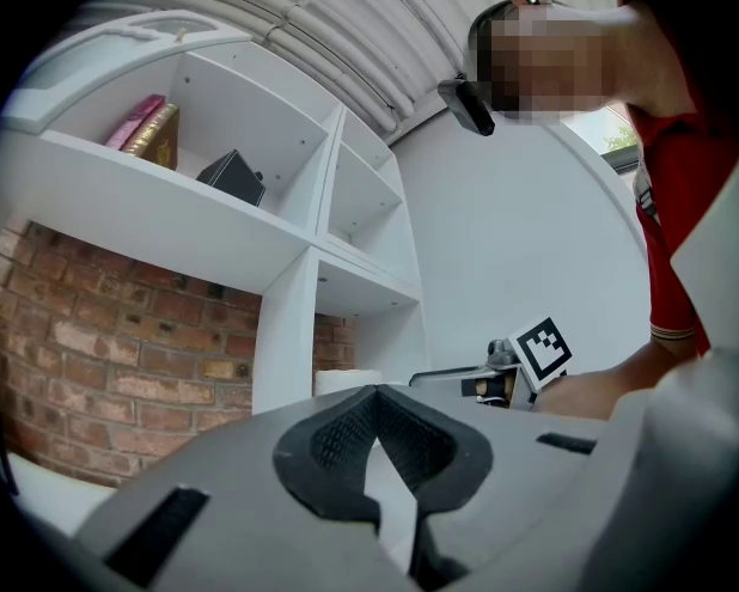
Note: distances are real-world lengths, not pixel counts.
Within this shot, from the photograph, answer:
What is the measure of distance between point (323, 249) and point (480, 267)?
66.4 cm

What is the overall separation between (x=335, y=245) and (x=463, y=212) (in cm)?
78.0

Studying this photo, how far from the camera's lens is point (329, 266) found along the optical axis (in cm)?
24.5

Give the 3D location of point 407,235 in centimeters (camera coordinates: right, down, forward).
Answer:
(10.6, -17.3, 49.0)

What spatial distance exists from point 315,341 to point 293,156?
514 mm

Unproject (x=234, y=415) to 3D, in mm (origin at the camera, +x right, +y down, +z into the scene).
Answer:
(-306, 271, 309)

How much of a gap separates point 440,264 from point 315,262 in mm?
688

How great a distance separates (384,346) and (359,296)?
0.164 metres

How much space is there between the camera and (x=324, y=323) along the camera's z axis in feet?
1.855

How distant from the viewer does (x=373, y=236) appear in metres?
0.584

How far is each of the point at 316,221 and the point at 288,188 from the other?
0.287 m

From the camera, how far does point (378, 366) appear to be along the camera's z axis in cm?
44.1

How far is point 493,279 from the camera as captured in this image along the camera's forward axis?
2.016ft

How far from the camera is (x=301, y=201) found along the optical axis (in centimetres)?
27.9

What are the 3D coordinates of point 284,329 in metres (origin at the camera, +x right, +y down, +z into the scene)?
(-0.113, 0.044, 0.225)

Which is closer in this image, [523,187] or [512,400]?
[512,400]

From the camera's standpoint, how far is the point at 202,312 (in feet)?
1.056

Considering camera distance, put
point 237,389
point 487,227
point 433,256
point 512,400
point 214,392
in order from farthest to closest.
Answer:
point 433,256
point 487,227
point 237,389
point 214,392
point 512,400

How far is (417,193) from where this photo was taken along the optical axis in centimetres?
97.8

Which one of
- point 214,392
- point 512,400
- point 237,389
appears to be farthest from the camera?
point 237,389

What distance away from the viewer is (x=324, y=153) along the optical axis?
0.296m

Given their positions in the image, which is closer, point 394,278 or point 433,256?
point 394,278

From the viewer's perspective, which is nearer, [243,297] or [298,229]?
[298,229]
